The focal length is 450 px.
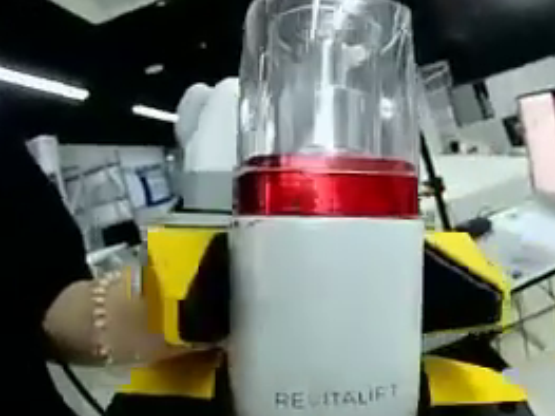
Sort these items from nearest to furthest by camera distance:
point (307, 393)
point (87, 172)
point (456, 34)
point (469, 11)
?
point (307, 393)
point (469, 11)
point (456, 34)
point (87, 172)

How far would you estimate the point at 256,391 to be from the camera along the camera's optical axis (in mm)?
82

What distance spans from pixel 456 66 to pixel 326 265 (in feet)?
3.38

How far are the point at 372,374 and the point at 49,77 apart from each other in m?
5.05

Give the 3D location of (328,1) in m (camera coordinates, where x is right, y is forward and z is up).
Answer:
(0.010, 0.086, 0.043)

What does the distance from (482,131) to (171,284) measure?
4.35m

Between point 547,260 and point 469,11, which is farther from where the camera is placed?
point 469,11

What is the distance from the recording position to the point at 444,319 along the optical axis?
9.3 cm

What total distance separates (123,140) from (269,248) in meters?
6.09

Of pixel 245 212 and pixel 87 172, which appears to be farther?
pixel 87 172

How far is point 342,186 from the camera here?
0.08 metres

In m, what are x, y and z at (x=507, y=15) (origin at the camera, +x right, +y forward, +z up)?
(0.408, 0.666, 0.337)

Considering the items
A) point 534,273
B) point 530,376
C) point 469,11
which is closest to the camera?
point 530,376

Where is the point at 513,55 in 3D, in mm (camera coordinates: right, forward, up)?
(429, 697, 270)

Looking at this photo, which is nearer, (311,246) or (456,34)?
(311,246)

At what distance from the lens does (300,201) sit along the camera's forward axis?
0.08 metres

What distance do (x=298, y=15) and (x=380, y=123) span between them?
0.03 metres

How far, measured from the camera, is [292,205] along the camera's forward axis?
0.268ft

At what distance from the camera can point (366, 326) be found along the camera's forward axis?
0.08 meters

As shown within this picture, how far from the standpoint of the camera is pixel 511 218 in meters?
0.84

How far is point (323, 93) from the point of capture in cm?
8.6

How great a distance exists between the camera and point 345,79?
0.09 m

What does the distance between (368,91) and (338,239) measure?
1.20 inches
